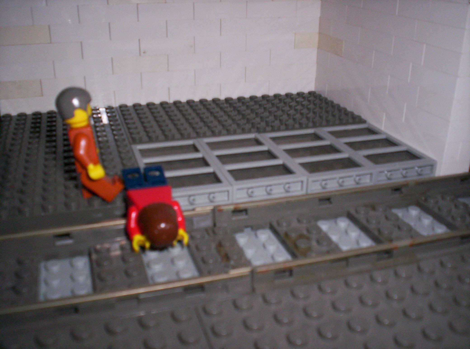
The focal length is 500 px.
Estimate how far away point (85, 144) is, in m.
0.17
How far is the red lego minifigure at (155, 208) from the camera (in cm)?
17.3
